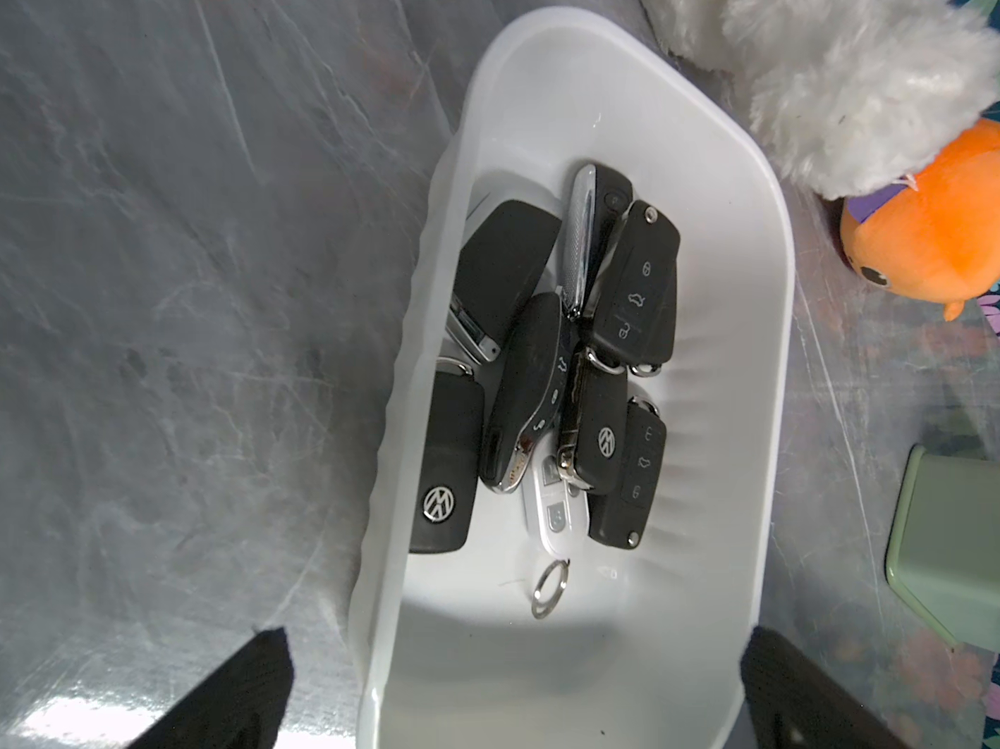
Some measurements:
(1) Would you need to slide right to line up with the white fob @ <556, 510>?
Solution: yes
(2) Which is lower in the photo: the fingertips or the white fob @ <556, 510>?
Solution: In the photo, the fingertips appear lower than the white fob @ <556, 510>.
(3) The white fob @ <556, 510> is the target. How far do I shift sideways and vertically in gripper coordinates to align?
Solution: Go 13 mm to the right and 51 mm down.
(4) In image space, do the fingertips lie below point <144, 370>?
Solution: Yes.
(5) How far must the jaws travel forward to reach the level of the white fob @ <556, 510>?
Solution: The white fob @ <556, 510> is 99 mm ahead.
